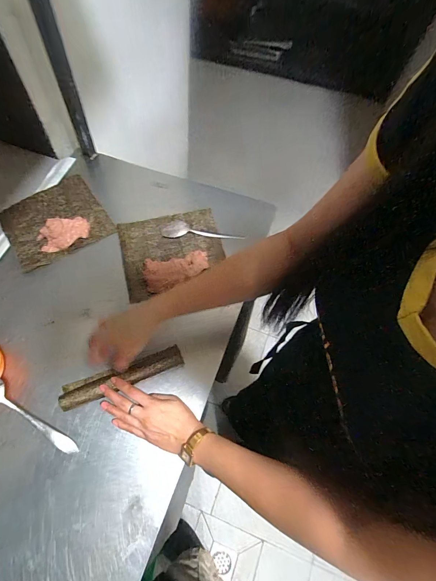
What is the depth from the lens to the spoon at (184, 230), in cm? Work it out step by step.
Edges: (162, 236), (244, 237)
Real size across the line of sight ≈ 16.7 cm
Size in pixels = √((244 - 162)² + (237 - 236)²) = 82 px
Focal length ≈ 290 px
Distance = focal length · real size / size in pixels = 290 · 16.7 / 82 = 59.1 cm
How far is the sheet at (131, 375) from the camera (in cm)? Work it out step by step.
Edges: (58, 401), (181, 355)
Real size across the line of sight ≈ 21.6 cm
Size in pixels = √((181 - 58)² + (401 - 355)²) = 131 px
Distance = focal length · real size / size in pixels = 290 · 21.6 / 131 = 47.8 cm
